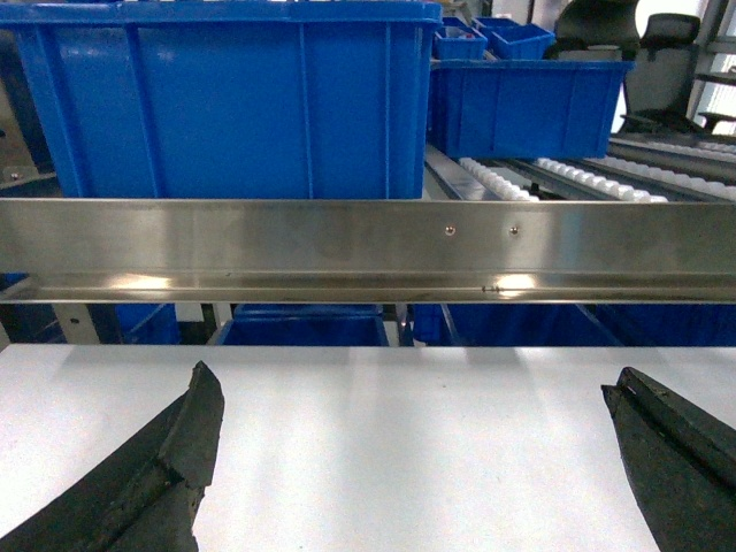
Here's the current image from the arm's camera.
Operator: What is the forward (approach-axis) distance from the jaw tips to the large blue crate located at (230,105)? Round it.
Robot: 33 cm ahead.
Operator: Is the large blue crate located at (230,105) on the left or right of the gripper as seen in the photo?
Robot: Looks like left.
